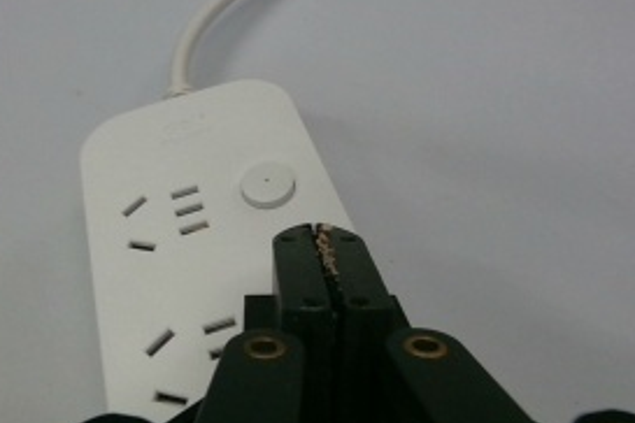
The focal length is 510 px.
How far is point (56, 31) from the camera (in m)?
0.242
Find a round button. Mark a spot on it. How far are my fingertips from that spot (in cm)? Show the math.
Where the fingertips would meet: pixel (311, 282), depth ≈ 11.2 cm
Round button: pixel (270, 177), depth ≈ 13.5 cm
Forward = object depth − fingertip depth = 13.5 − 11.2 = 2.3 cm
Right of the fingertips ≈ -0.9 cm
Down from the fingertips ≈ -2.7 cm
Distance = √(forward² + right² + down²) = √(2.3² + (-0.9)² + (-2.7)²) = 3.7 cm
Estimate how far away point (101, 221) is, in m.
0.137
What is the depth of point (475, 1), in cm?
21.8
